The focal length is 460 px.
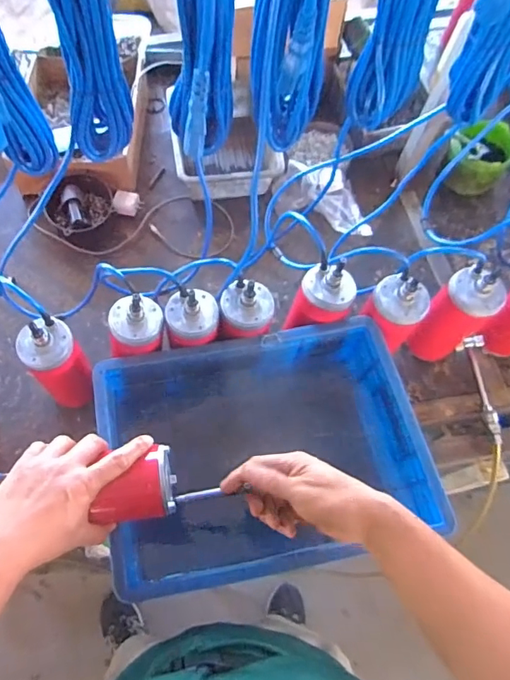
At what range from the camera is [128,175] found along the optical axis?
0.87 metres

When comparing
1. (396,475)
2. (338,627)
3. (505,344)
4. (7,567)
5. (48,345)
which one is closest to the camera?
(7,567)

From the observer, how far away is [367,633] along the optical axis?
1.26m

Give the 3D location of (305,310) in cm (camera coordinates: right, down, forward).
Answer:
(6.7, -4.2, 67.0)

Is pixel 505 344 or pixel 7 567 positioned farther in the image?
pixel 505 344

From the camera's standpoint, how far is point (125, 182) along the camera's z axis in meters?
0.87

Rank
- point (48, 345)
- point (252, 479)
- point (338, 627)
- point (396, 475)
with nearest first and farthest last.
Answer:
point (252, 479), point (48, 345), point (396, 475), point (338, 627)

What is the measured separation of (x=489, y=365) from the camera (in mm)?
811

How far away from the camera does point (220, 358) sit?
654mm

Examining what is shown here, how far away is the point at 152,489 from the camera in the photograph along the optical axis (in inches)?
18.54

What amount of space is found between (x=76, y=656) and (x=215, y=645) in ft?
3.36

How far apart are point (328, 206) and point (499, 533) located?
1197mm

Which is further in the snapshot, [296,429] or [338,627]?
[338,627]

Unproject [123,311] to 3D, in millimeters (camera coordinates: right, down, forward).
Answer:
(-182, -38, 610)

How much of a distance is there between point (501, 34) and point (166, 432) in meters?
0.61

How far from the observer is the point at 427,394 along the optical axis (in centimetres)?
79.5

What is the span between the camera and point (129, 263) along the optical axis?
849 millimetres

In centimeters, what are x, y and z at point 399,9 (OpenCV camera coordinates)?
(13.2, -31.3, 46.8)

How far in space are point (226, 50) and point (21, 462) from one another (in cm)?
45.5

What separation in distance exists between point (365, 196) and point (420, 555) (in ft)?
2.46

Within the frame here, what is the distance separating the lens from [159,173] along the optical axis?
3.076 ft

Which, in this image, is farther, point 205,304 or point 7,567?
point 205,304

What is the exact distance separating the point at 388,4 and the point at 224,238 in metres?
0.49
